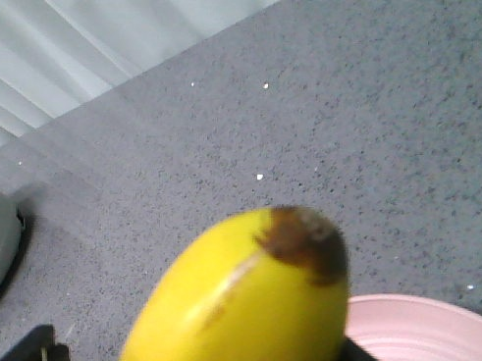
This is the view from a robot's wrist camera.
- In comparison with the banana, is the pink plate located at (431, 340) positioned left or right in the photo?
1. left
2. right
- 2. right
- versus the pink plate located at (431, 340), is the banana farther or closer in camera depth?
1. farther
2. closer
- 2. closer
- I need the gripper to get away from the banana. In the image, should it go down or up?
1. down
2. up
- 1. down
